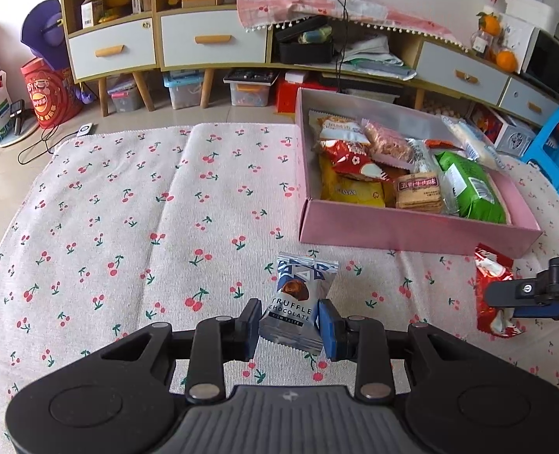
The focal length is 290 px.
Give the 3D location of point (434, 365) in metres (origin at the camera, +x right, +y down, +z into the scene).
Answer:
(0.042, 0.037, 0.064)

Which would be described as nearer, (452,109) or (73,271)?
(73,271)

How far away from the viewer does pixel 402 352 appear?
8.8 cm

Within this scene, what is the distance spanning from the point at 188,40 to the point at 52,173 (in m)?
0.777

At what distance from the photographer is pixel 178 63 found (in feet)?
2.823

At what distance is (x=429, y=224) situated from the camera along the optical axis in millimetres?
198

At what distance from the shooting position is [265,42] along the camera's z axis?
828 millimetres

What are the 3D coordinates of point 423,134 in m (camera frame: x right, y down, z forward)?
(0.192, -0.126, 0.341)

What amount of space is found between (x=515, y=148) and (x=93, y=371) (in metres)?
1.635

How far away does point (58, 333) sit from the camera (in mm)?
154

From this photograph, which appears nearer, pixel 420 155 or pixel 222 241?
pixel 222 241

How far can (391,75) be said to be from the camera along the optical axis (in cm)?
87.9

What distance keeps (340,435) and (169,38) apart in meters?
1.076

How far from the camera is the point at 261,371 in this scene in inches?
6.17

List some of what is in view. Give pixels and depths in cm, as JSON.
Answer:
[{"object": "truffle chocolate packet", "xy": [298, 305], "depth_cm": 14.7}, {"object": "pink box", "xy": [417, 237], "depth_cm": 21.0}, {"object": "cherry-print cloth", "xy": [136, 215], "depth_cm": 23.0}]

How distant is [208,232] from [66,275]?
126mm

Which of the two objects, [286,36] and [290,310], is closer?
[290,310]

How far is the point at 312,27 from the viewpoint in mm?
772
